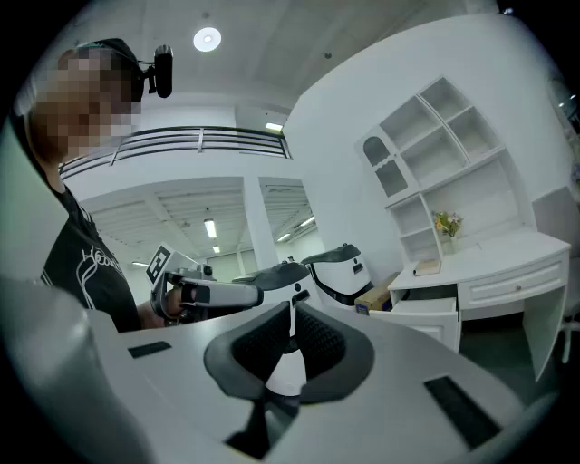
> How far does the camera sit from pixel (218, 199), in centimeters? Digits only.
232.2
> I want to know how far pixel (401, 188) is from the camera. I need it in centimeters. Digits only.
84.3
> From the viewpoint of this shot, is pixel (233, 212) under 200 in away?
yep
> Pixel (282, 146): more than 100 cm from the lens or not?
yep
